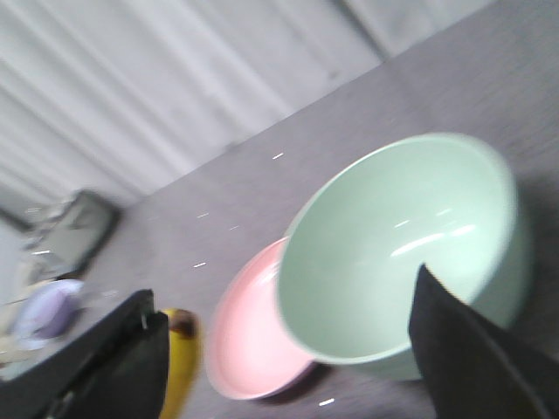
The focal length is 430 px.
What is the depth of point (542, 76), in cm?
45.0
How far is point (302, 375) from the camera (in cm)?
38.5
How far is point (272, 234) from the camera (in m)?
0.618
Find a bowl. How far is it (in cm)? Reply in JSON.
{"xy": [431, 198], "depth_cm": 38.0}
